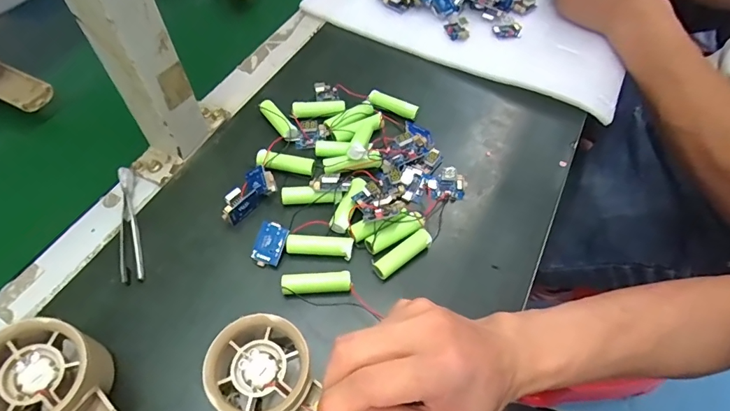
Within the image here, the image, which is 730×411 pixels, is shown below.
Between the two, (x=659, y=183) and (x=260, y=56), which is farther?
(x=659, y=183)

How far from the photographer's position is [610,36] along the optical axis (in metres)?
0.488

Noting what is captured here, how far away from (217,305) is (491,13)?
0.432m

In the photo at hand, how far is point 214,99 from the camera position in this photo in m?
0.424

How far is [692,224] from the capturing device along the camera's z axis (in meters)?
0.501

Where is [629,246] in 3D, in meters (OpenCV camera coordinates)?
(0.326, 0.050, 0.529)

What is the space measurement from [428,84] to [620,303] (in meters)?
0.271

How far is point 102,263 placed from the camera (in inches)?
12.78

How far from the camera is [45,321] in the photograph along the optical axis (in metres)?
0.239

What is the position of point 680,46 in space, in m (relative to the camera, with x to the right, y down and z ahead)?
(0.315, -0.159, 0.430)

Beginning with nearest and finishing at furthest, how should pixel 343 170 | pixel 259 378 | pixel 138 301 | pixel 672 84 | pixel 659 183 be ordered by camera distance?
1. pixel 259 378
2. pixel 138 301
3. pixel 343 170
4. pixel 672 84
5. pixel 659 183

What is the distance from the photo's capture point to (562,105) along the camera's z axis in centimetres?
43.2

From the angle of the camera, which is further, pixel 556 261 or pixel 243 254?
pixel 556 261

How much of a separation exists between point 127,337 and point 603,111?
0.461 meters

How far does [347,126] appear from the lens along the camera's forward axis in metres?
0.392

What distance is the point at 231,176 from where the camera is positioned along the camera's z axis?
14.56 inches

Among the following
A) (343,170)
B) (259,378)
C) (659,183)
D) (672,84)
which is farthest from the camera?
(659,183)

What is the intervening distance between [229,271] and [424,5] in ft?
1.221

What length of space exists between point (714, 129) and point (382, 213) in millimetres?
319

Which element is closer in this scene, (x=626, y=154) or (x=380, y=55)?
(x=380, y=55)

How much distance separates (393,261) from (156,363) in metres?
0.177

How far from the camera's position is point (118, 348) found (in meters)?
0.292

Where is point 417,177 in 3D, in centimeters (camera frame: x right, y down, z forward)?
(4.5, -2.4, 37.1)
